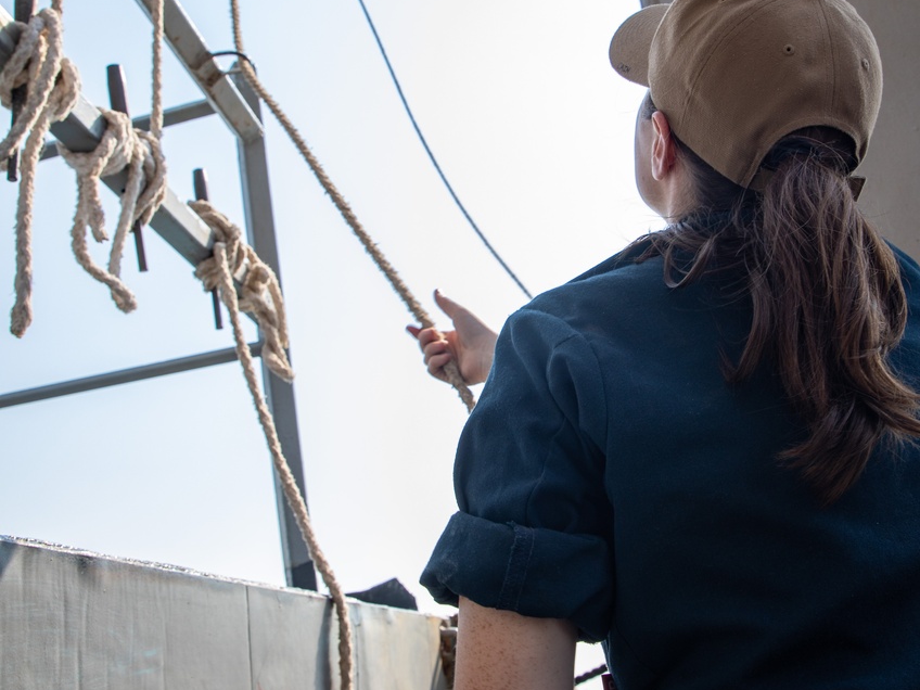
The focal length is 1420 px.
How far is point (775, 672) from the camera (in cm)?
99.3
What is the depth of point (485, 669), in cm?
102.8
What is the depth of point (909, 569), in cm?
101.0
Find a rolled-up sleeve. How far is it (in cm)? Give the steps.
Location: (533, 485)
Opposite edges: (526, 615), (545, 312)
Span in the image = sqrt((545 - 526)**2 + (615 - 312)**2) = 304 px
Physical span ~ 22.4 cm
Depth = focal length * physical span / span in the image = 1420 * 22.4 / 304 = 104.6 cm
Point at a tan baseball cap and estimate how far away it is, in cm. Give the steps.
Location: (753, 62)
Opposite edges: (610, 52), (880, 72)
Span in the image = sqrt((880 - 610)**2 + (72 - 52)**2) = 271 px
Physical span ~ 22.6 cm
Depth = focal length * physical span / span in the image = 1420 * 22.6 / 271 = 118.4 cm
